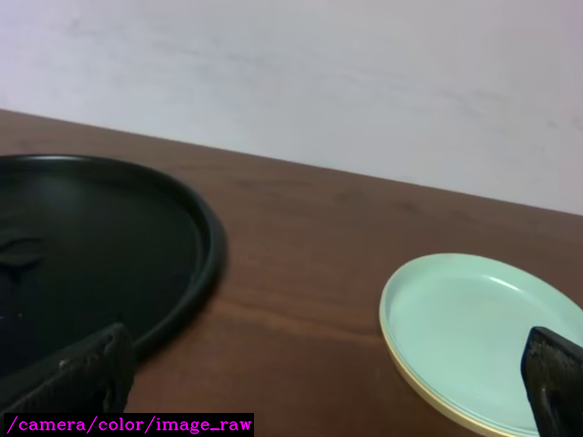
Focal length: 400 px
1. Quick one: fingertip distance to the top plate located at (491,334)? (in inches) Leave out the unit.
11.9
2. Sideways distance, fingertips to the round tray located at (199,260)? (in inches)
left by 4.7
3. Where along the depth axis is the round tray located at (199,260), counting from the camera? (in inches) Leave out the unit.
14.8
